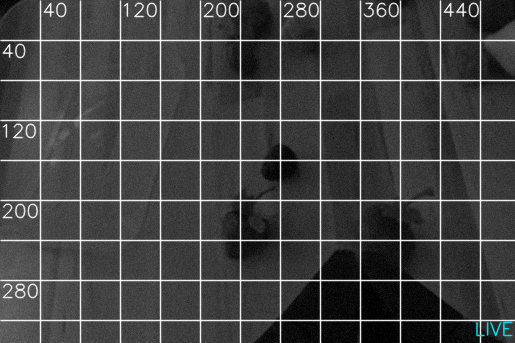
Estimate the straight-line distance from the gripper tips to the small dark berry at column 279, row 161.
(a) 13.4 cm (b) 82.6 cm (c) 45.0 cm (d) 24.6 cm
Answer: d
